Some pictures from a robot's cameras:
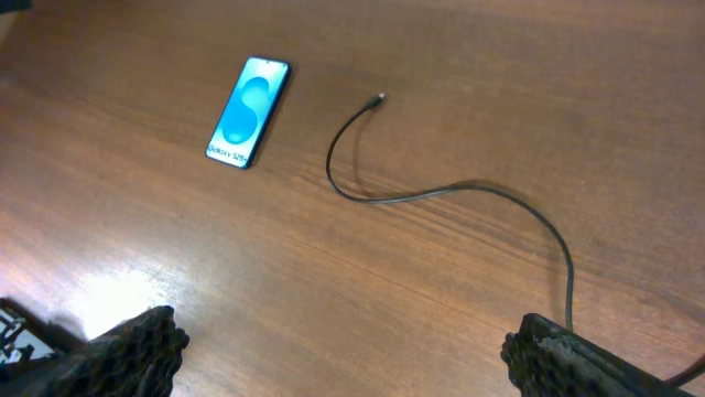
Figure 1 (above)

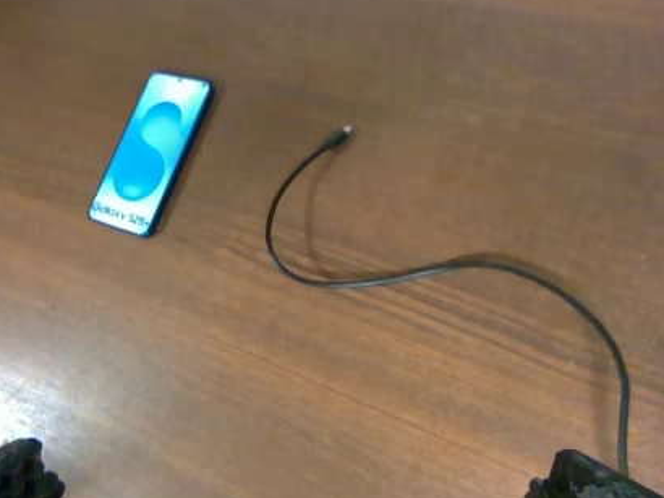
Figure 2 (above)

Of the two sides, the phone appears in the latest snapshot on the left.
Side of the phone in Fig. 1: left.
